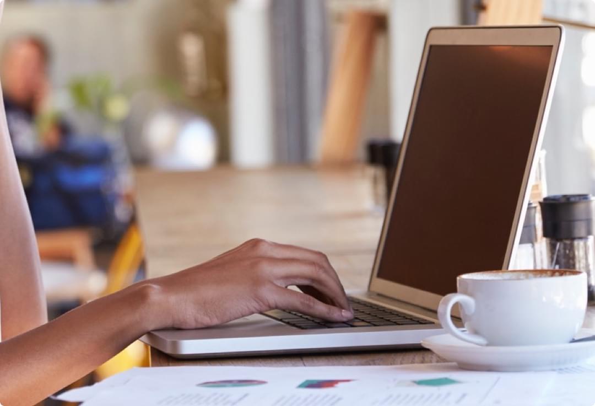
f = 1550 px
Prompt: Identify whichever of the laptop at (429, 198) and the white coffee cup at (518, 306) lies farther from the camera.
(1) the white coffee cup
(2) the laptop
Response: (2) the laptop

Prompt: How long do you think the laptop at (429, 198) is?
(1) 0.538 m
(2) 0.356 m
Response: (2) 0.356 m

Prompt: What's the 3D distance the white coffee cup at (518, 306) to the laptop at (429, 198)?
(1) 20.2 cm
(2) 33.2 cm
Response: (2) 33.2 cm

